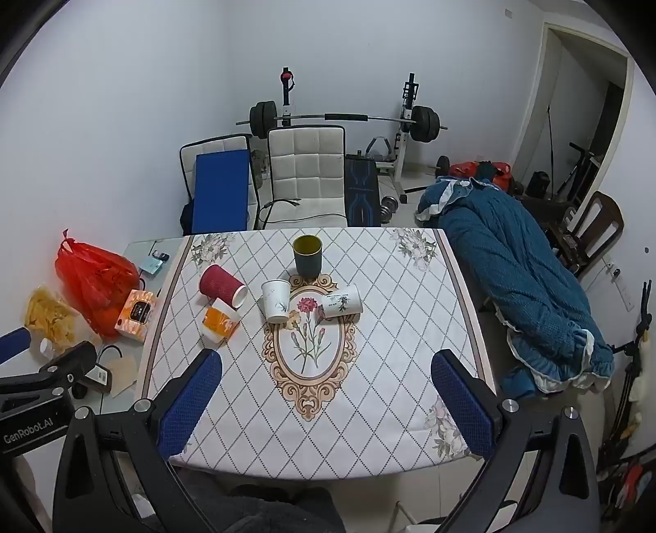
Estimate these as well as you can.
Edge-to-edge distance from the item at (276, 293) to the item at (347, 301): 7.5 centimetres
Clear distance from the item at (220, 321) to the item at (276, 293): 6.2 centimetres
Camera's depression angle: 51 deg
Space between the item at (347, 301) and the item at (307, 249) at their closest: 8.9 centimetres
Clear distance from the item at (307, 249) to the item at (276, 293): 5.4 centimetres
